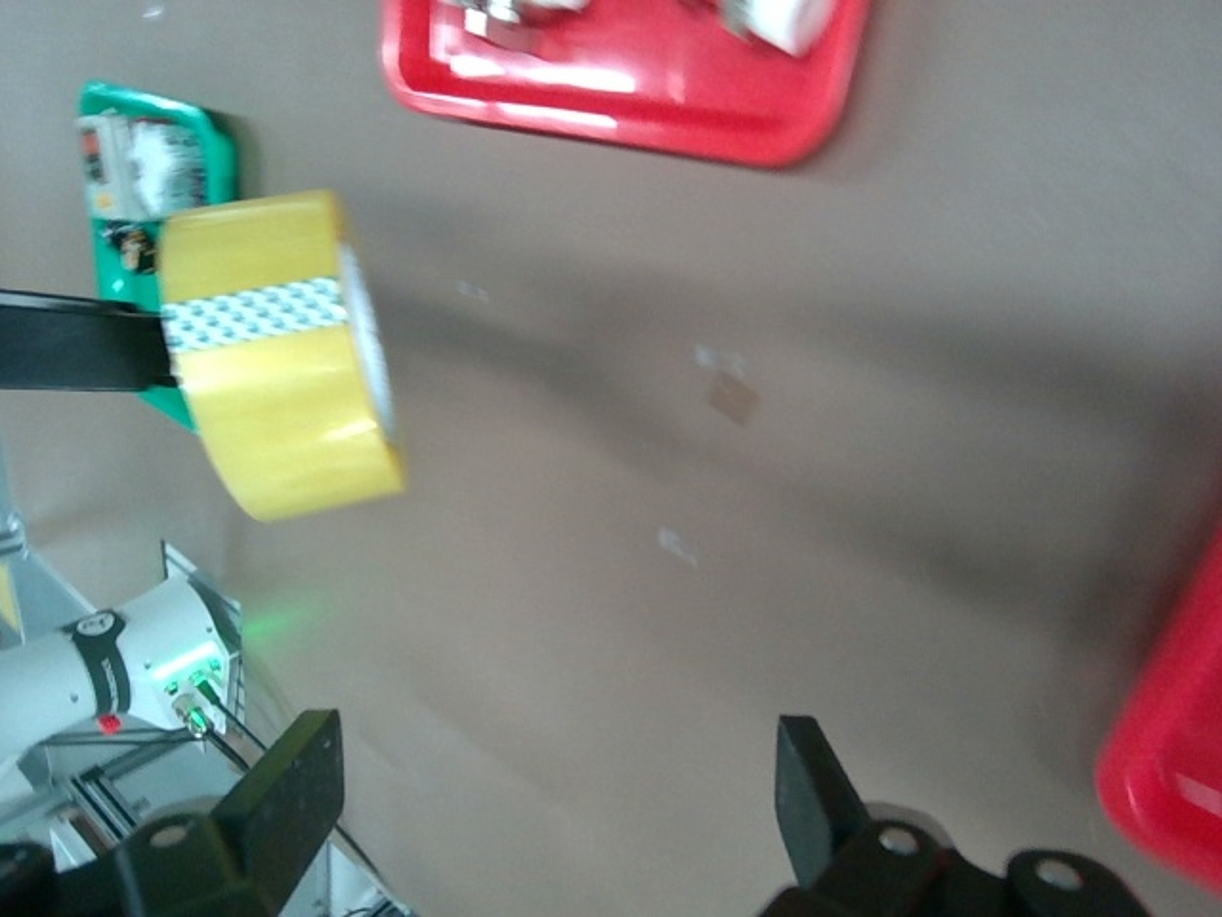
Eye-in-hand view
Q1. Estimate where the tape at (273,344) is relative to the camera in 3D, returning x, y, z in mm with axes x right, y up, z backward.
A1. [-100, 34, -216]

